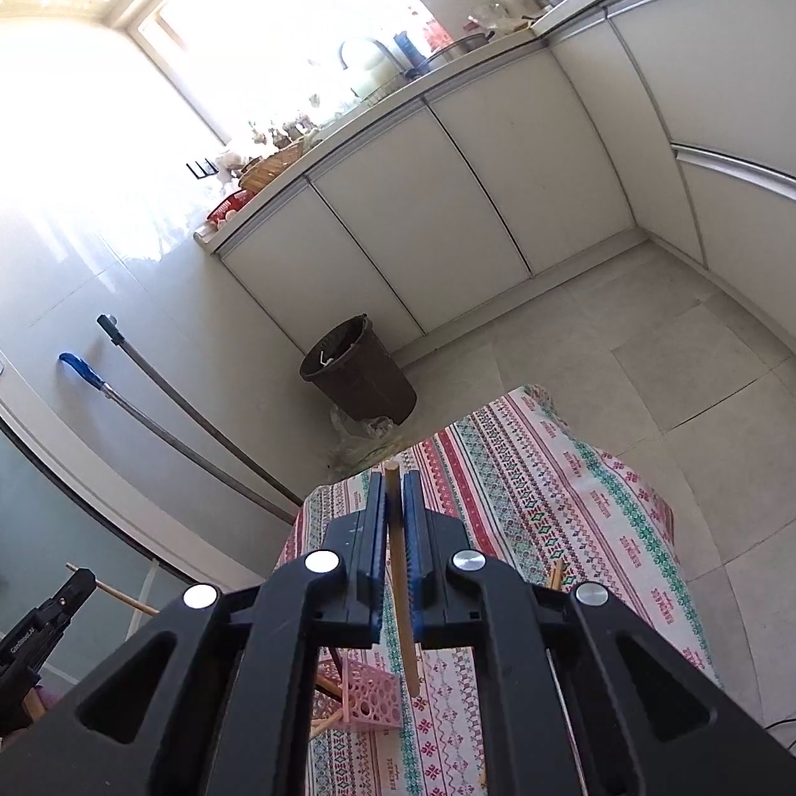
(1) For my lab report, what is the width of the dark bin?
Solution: 213 millimetres
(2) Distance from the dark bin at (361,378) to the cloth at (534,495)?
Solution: 715 millimetres
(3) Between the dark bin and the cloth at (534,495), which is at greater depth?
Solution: the dark bin
